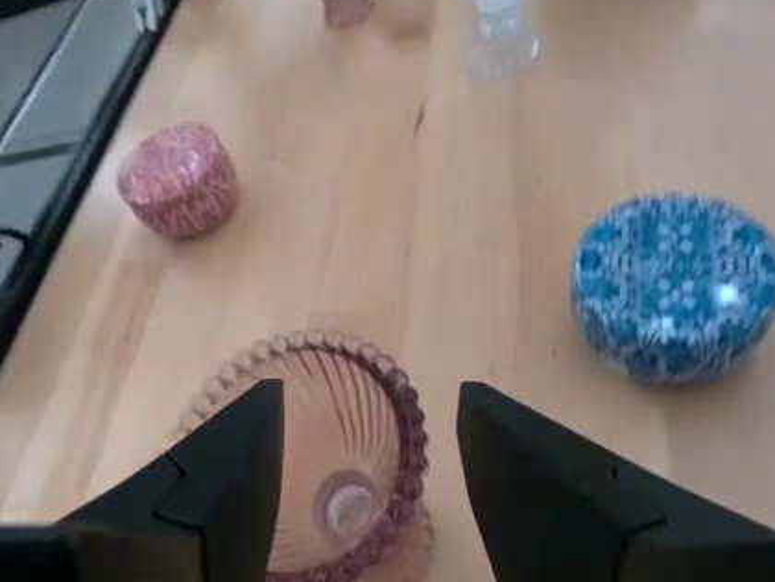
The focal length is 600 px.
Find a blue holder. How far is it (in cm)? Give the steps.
Pixel: (679, 261)
Edges: (679, 194), (679, 381)
Apparent size = 381 − 194 = 187 px
True size ≈ 6.4 cm
Distance from the camera = focal length × true size / apparent size = 600 × 6.4 / 187 = 20.5 cm
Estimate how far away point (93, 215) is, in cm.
38.9
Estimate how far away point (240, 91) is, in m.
0.412
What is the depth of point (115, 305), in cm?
33.2
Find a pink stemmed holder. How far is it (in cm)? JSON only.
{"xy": [351, 475], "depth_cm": 16.1}
